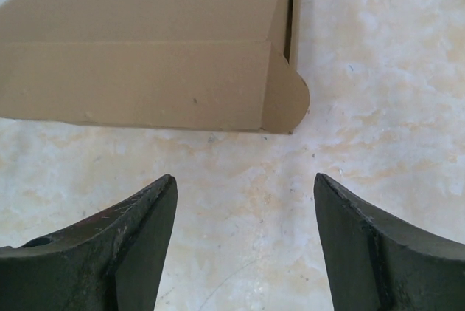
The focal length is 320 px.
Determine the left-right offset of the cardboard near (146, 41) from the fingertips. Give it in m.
Roughly 0.067 m left.

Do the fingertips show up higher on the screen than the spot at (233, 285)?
Yes.

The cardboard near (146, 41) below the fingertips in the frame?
No.

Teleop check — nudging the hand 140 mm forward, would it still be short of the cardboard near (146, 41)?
No

